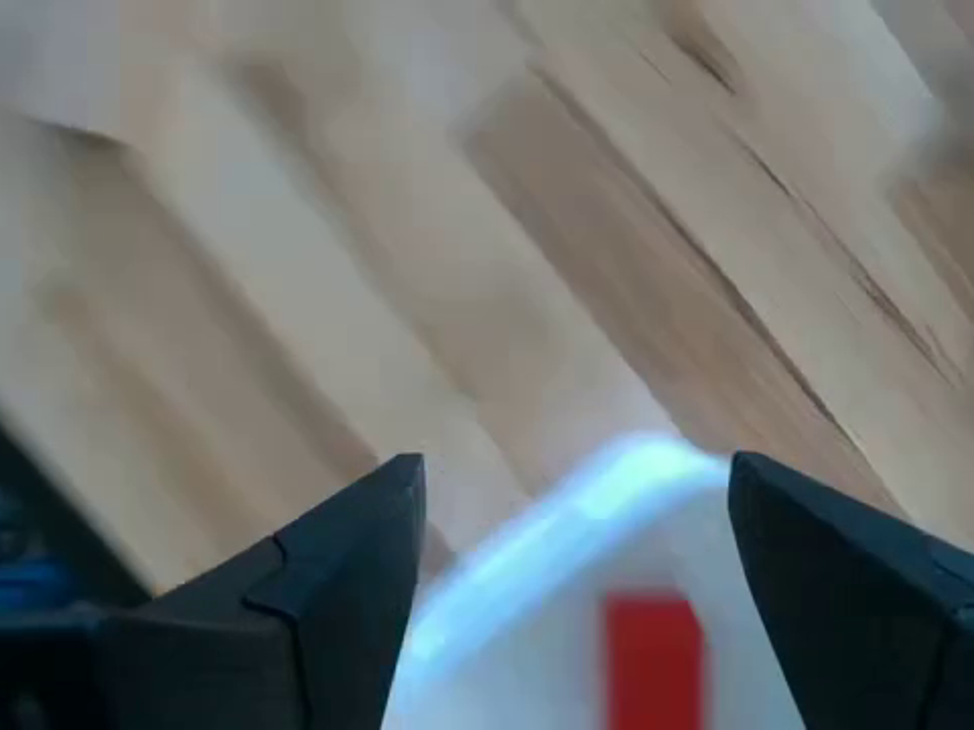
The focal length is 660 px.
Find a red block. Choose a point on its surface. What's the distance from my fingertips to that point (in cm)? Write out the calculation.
Where the fingertips would meet: at (585, 480), depth ≈ 10.9 cm
Red block: at (652, 625), depth ≈ 21.0 cm
Forward = object depth - fingertip depth = 21.0 - 10.9 = 10.1 cm
Right of the fingertips ≈ 3.1 cm
Down from the fingertips ≈ 6.4 cm
Straight-line distance = sqrt(forward^2 + right^2 + down^2) = sqrt(10.1^2 + 3.1^2 + 6.4^2) = 12.4 cm
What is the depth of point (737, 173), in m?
0.218
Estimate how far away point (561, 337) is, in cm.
22.5
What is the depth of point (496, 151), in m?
0.219
